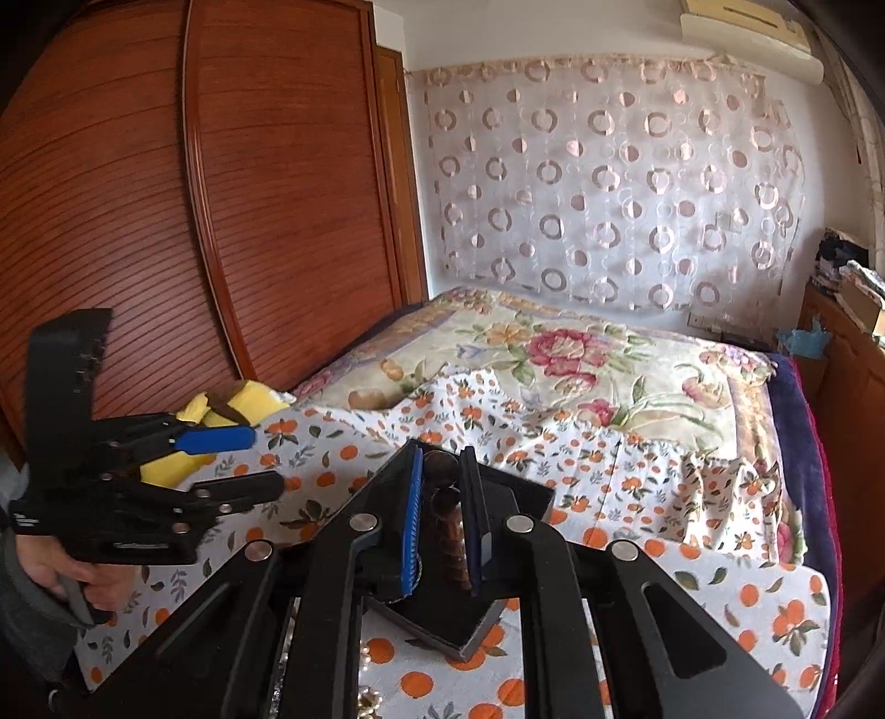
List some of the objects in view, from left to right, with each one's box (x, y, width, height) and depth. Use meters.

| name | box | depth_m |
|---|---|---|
| brown wooden cabinet | [183, 0, 218, 388] | 0.718 |
| floral bedspread | [294, 288, 511, 275] | 0.726 |
| black tray | [367, 441, 188, 220] | 0.152 |

